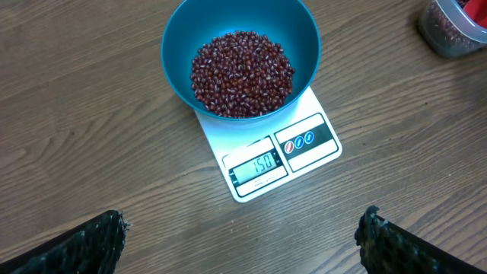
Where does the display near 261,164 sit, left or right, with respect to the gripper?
Right

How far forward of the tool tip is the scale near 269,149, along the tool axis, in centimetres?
~20.5 centimetres

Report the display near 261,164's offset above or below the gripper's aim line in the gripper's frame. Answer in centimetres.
9.6 centimetres down

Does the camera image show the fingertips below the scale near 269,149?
Yes

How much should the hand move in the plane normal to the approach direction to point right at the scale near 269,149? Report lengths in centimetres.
3.2 centimetres to the right, then 8.0 centimetres down

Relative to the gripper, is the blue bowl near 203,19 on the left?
Yes

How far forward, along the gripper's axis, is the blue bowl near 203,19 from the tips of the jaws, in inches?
~10.5 inches

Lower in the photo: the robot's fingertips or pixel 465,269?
Pixel 465,269

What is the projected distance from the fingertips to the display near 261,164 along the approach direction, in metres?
~0.194 metres

